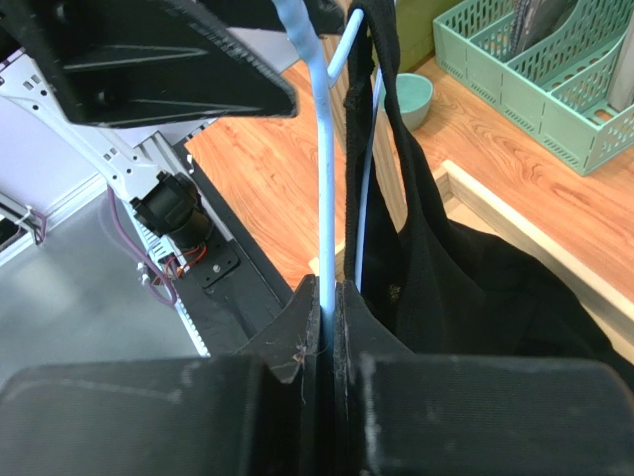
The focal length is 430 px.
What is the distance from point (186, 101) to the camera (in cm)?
16.2

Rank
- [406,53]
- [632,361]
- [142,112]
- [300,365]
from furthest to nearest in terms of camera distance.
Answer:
[406,53] > [632,361] > [142,112] > [300,365]

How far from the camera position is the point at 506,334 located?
450mm

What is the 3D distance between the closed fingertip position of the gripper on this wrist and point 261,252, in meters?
0.512

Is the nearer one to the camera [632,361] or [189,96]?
[189,96]

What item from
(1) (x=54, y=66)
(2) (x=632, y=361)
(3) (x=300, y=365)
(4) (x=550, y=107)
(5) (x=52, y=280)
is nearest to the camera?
(3) (x=300, y=365)

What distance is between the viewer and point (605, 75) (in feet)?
1.817

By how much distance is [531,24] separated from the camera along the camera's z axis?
0.538 metres

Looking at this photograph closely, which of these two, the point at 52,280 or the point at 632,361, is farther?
the point at 52,280

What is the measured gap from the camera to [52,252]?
79.8 cm

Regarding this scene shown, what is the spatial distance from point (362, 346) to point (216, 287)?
580mm

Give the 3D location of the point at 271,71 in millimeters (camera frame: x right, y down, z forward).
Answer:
(-16, -57, 147)

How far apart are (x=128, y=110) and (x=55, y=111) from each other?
0.374 metres

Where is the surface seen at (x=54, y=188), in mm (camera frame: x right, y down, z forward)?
(-507, -95, 836)

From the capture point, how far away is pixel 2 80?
43.8 cm

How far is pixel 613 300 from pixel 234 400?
1.624 feet

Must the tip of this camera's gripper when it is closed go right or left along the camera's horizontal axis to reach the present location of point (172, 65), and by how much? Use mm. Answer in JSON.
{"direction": "left", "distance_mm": 55}

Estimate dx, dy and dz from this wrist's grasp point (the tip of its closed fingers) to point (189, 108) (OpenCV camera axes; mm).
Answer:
(-53, -66, 13)

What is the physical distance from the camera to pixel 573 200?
53.9 centimetres

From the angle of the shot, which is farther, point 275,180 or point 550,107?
point 275,180

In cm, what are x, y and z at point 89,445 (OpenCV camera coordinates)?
(-1.6, 1.5, 3.1)

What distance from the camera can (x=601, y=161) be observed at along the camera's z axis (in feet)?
1.785

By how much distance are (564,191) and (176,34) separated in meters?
0.553

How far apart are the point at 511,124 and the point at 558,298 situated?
0.952ft

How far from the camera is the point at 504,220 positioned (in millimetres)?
505

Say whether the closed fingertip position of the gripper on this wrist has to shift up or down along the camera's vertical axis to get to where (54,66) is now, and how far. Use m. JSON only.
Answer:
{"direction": "up", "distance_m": 0.074}

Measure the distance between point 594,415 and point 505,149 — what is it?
648mm
